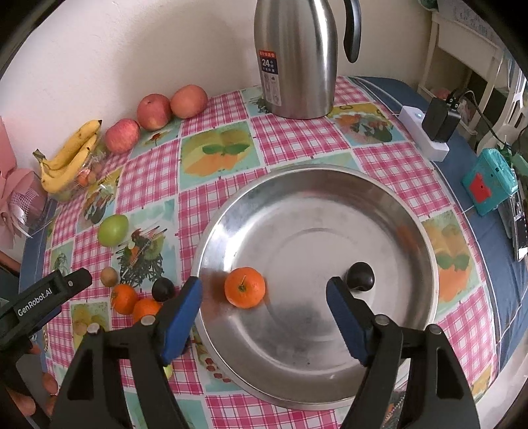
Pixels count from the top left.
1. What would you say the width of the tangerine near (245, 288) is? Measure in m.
0.038 m
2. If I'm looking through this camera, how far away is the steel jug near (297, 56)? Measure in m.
0.201 m
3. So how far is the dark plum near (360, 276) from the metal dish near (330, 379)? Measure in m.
0.102 m
